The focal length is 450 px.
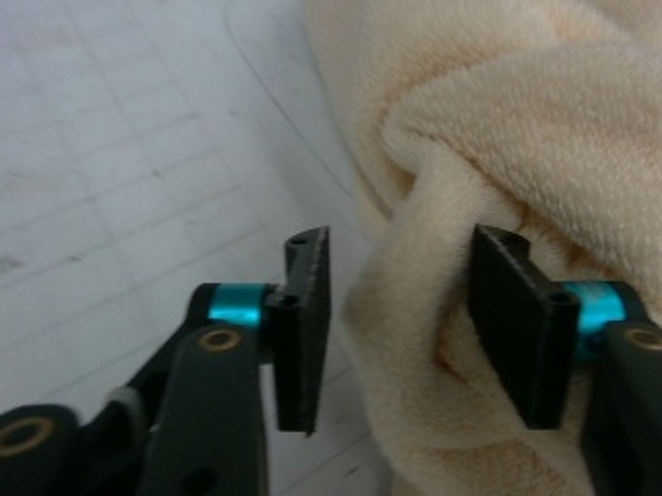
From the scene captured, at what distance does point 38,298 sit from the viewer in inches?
5.54

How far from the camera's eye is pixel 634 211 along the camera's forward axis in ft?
0.267

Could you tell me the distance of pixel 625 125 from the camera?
0.084 metres

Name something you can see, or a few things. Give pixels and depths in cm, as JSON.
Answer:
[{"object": "towel", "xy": [582, 135], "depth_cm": 8.7}]

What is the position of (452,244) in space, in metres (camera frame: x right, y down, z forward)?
(0.027, -0.001, 0.097)

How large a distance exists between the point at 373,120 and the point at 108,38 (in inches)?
5.08

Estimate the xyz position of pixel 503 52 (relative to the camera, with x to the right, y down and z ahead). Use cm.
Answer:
(4.0, -4.6, 10.3)

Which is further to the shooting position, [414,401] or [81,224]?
[81,224]

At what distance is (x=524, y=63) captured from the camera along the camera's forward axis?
3.64 inches

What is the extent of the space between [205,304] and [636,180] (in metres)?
0.084

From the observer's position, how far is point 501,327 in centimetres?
8.4

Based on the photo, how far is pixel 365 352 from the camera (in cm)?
11.9

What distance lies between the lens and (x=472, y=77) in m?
0.098

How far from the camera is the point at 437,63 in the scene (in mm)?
113

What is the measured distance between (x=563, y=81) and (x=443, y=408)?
72mm

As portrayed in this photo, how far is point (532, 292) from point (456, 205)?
0.100ft

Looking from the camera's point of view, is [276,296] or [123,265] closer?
[276,296]
